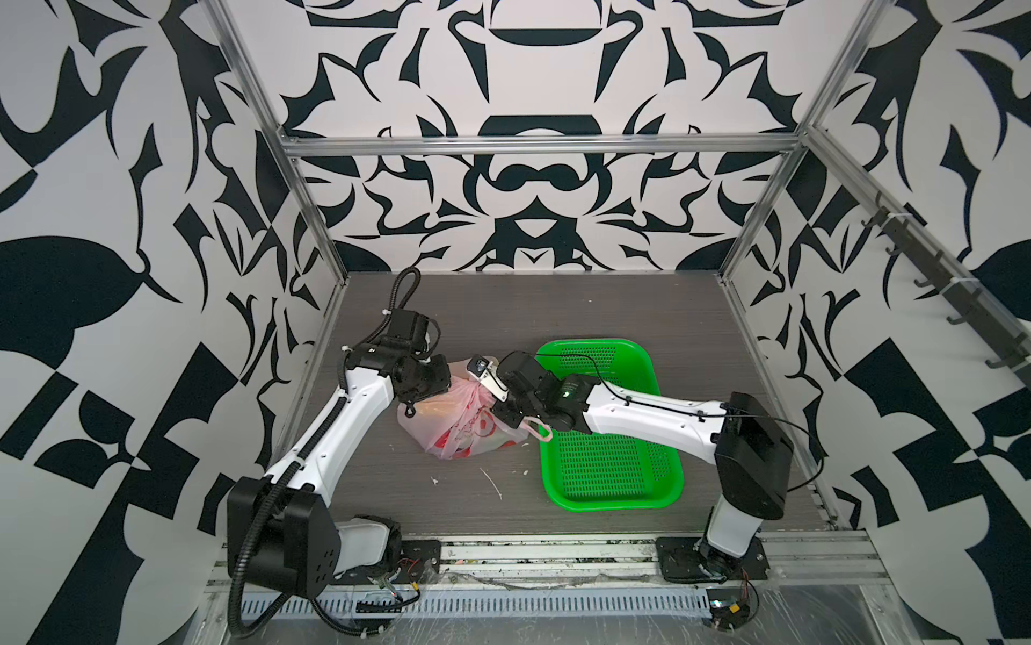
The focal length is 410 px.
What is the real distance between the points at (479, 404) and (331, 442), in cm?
36.2
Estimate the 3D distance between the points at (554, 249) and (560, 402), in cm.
71.1
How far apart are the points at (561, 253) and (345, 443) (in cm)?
90.0
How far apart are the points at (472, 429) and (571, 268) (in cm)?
64.7
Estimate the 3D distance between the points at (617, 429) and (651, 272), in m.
0.838
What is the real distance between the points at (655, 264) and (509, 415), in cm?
78.1
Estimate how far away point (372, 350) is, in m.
0.591
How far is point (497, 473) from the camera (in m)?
0.865
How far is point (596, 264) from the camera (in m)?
1.279
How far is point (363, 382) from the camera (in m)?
0.544
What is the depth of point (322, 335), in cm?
116.1
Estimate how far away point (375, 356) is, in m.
0.588
